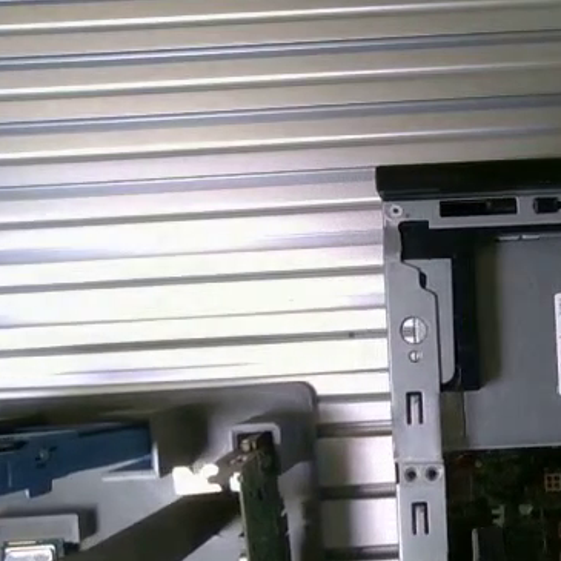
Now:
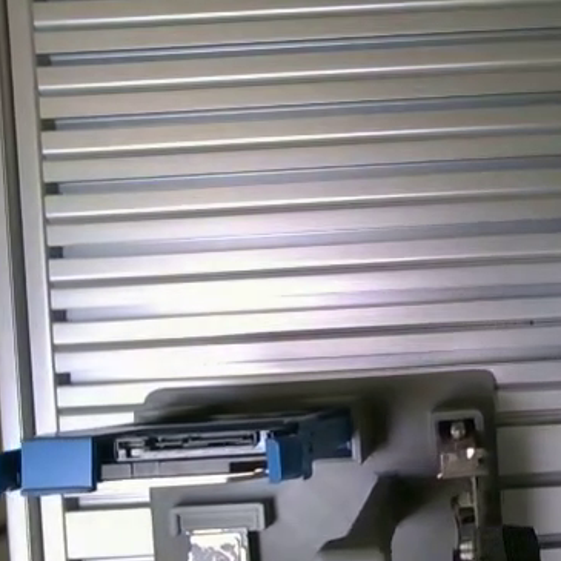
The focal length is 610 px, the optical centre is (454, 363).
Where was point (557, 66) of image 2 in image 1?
[373, 78]
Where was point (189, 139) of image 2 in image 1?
[9, 151]
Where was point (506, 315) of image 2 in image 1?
[324, 327]
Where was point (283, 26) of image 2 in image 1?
[101, 39]
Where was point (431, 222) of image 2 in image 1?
[249, 234]
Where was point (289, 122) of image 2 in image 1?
[109, 135]
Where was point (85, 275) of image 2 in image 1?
out of view
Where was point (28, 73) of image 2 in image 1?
out of view
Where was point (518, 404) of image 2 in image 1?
[338, 416]
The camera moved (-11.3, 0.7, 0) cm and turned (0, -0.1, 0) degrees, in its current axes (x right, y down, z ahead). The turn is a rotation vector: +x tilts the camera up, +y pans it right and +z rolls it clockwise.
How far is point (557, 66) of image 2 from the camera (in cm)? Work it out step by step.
Match in image 1: (373, 78)
Lens distortion: small
With the camera's turn undone = (373, 78) rotated by (0, 0.1, 0) degrees = (374, 78)
Shift in x = 374 - 557 = -183 px
Pixels from centre = 374 - 454 = -80 px
Depth = (focal length * move right - pixels from centre * move ahead) / shift = (610 * (-11.3) - (-80) * 0) / (-183) = (-6893 - 0) / (-183) = -6893 / (-183) = 37.7 cm
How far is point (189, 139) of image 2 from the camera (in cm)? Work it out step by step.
Match in image 1: (9, 151)
Lens distortion: too large to triangulate
Depth: about 37.6 cm
